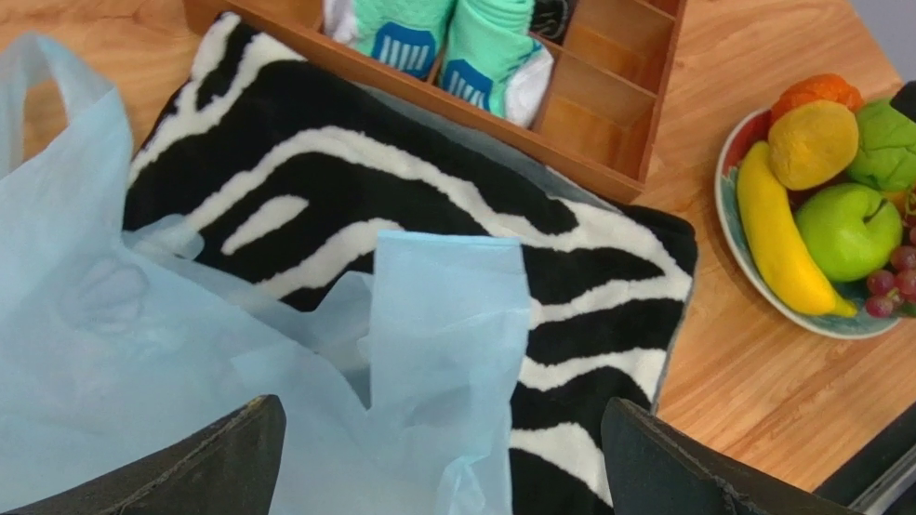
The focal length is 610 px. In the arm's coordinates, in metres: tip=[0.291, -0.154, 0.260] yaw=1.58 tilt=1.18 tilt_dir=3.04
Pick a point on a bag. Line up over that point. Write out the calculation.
Bag: at (50, 349)
Spot straight below the gripper: (358, 471)
Offset right in the image: about -0.161 m
Offset up in the image: about 0.058 m
Image right, in the arm's axes = (cos(yaw), sin(yaw)) = (cos(1.58), sin(1.58)) = (-0.009, 1.000)
Image up, in the arm's axes = (-sin(yaw), cos(yaw)) = (-1.000, -0.009)
Move = offset right * image right + offset up * image up = -0.161 * (-0.009, 1.000) + 0.058 * (-1.000, -0.009) = (-0.057, -0.162) m
New position = tip + move = (0.291, -0.154) + (-0.057, -0.162) = (0.234, -0.316) m
Length of the move = sqrt((-0.057)^2 + (-0.162)^2) = 0.172 m
Lined up to begin with (within 0.02 m)? 0.172 >= 0.02, so no
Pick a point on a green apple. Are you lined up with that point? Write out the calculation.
Green apple: at (848, 219)
Spot straight below the gripper: (358, 471)
Offset right in the image: about 0.361 m
Offset up in the image: about 0.196 m
Image right, in the arm's axes = (cos(yaw), sin(yaw)) = (cos(1.58), sin(1.58)) = (-0.009, 1.000)
Image up, in the arm's axes = (-sin(yaw), cos(yaw)) = (-1.000, -0.009)
Move = offset right * image right + offset up * image up = 0.361 * (-0.009, 1.000) + 0.196 * (-1.000, -0.009) = (-0.199, 0.359) m
New position = tip + move = (0.291, -0.154) + (-0.199, 0.359) = (0.092, 0.205) m
Length of the move = sqrt((-0.199)^2 + 0.359^2) = 0.410 m
Lined up (within 0.02 m)? 0.410 >= 0.02, so no
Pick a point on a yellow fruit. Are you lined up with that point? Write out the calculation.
Yellow fruit: at (815, 131)
Spot straight below the gripper: (358, 471)
Offset right in the image: about 0.319 m
Offset up in the image: about 0.250 m
Image right, in the arm's axes = (cos(yaw), sin(yaw)) = (cos(1.58), sin(1.58)) = (-0.009, 1.000)
Image up, in the arm's axes = (-sin(yaw), cos(yaw)) = (-1.000, -0.009)
Move = offset right * image right + offset up * image up = 0.319 * (-0.009, 1.000) + 0.250 * (-1.000, -0.009) = (-0.253, 0.317) m
New position = tip + move = (0.291, -0.154) + (-0.253, 0.317) = (0.038, 0.163) m
Length of the move = sqrt((-0.253)^2 + 0.317^2) = 0.406 m
Lined up (within 0.02 m)? 0.406 >= 0.02, so no
